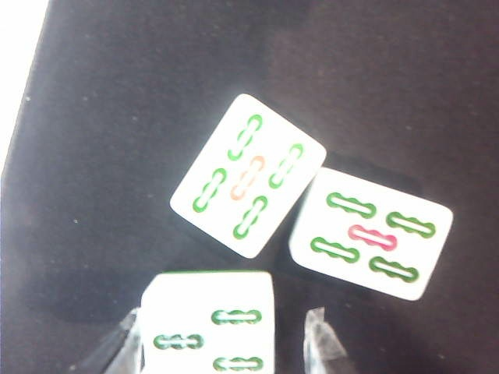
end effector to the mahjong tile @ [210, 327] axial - 18 mm.
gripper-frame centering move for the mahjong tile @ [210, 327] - 6 mm left and 21 mm down.
